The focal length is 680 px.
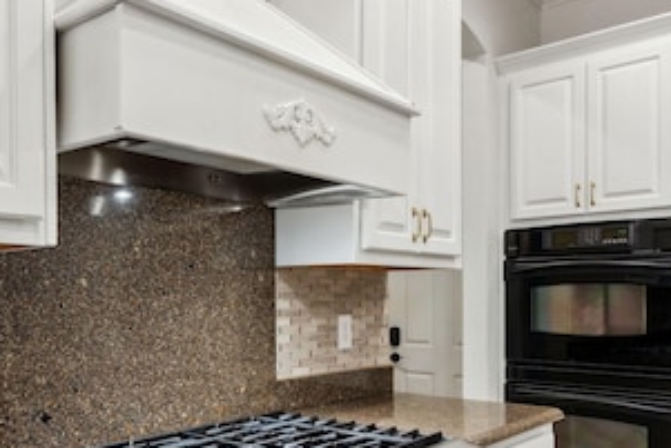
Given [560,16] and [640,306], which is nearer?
[640,306]

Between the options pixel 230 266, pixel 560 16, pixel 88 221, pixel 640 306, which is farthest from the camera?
pixel 560 16

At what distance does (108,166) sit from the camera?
5.01 ft

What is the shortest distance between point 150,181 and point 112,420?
1.96ft

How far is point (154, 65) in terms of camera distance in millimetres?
1221

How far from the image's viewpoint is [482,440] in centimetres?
175

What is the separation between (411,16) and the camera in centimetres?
223

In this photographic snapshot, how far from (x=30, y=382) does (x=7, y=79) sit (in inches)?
25.5

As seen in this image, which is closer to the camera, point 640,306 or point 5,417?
point 5,417

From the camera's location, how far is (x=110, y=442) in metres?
1.53

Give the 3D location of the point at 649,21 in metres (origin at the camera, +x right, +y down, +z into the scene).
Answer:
(1.28, -0.82, 3.20)

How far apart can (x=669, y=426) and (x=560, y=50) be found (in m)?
1.74

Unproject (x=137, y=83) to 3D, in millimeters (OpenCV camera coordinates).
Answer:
(-348, -241, 1183)

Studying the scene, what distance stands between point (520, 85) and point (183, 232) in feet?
7.34

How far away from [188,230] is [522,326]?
2022 mm

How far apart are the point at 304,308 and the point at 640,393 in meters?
1.68

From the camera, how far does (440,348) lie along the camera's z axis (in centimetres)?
428

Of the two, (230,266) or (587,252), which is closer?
(230,266)

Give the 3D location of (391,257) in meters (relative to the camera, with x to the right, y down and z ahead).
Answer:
(0.16, 0.11, 2.09)

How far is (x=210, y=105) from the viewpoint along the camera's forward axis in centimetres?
132

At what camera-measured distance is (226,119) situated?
1351 mm

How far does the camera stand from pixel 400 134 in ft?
6.07

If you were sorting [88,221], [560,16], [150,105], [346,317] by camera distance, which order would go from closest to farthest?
1. [150,105]
2. [88,221]
3. [346,317]
4. [560,16]
